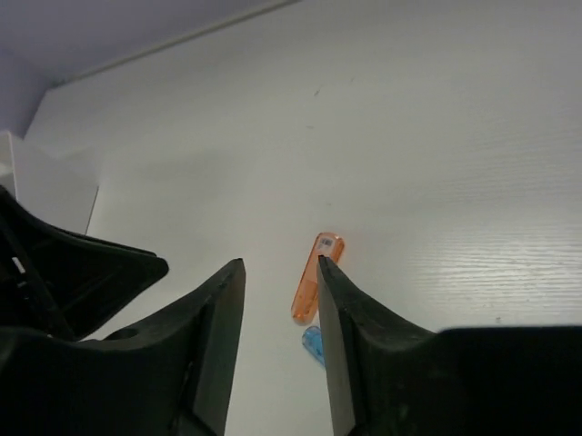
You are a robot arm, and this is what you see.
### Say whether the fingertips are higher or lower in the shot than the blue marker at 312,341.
Higher

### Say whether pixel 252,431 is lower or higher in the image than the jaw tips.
Lower

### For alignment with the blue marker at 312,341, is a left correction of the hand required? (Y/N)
N

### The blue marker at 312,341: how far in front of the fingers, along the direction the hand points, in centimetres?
About 3.5 cm

